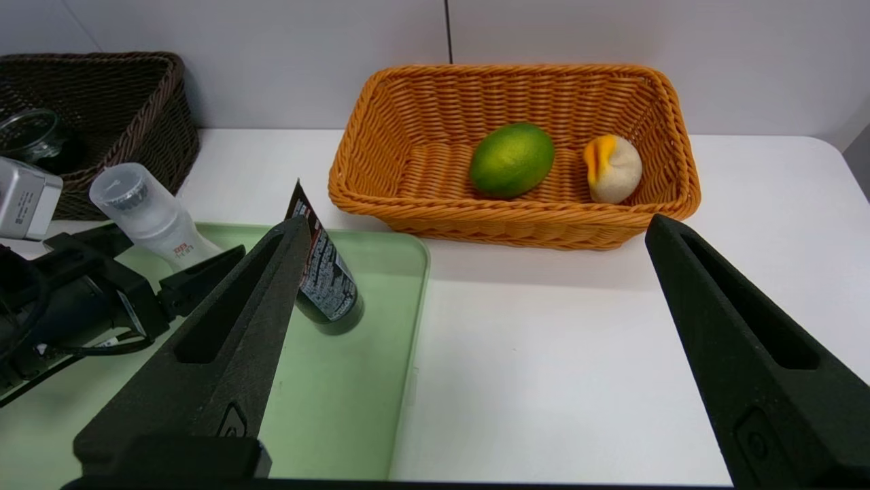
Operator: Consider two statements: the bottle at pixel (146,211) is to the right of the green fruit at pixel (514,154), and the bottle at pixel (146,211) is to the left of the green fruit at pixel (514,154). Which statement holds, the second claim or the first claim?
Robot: the second claim
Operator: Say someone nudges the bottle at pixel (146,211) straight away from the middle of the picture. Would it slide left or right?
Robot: left
